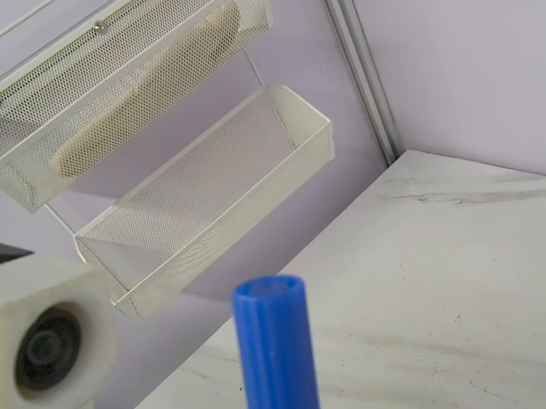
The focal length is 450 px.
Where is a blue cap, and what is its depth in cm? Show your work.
Location: (271, 314)
Opposite edges: (244, 385), (315, 376)
Size in pixels = sqrt((315 - 244)**2 + (385 - 376)**2) = 72 px
Actual size ~ 1.2 cm
Distance = focal length * actual size / size in pixels = 450 * 1.2 / 72 = 7.5 cm
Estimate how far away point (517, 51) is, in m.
0.497
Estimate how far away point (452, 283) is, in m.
0.526
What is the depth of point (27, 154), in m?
0.408
